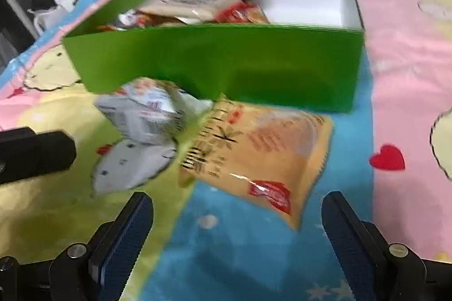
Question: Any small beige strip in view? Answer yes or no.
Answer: No

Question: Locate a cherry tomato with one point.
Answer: Not in view

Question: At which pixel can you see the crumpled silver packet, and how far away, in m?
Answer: (147, 110), 0.179 m

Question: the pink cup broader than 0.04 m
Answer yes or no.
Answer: Not in the image

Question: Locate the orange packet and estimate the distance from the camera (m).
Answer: (263, 156), 0.161 m

